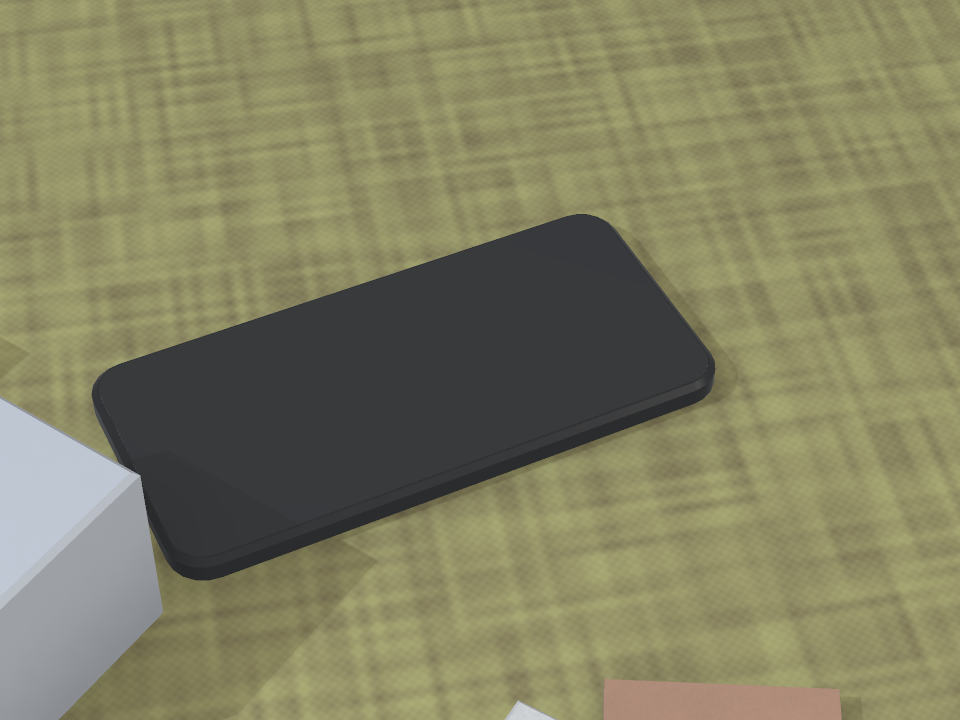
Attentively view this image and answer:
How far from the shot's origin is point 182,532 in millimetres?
519

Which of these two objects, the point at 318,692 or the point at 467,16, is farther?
the point at 467,16

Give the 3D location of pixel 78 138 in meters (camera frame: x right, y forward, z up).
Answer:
(-0.117, 0.631, 0.065)

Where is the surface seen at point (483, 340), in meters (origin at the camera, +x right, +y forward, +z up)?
(0.001, 0.564, 0.005)

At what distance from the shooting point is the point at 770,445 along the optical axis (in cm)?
55.0

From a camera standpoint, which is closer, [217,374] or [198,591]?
[198,591]

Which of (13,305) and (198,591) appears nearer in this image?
(198,591)

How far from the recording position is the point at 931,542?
52.9 cm

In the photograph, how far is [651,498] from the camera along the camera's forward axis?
1.765 feet

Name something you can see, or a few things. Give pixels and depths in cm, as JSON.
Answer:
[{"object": "phone", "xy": [396, 393], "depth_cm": 55.1}]

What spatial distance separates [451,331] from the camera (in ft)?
1.857

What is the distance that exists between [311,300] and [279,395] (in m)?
0.035

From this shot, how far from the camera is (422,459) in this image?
0.535 m

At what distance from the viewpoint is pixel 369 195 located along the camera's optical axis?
2.016 feet

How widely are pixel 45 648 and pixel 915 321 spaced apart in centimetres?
24.9

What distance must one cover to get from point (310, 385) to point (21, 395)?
0.250 feet

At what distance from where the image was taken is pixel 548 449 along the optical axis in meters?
0.543

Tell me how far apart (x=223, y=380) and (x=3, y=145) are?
124 millimetres
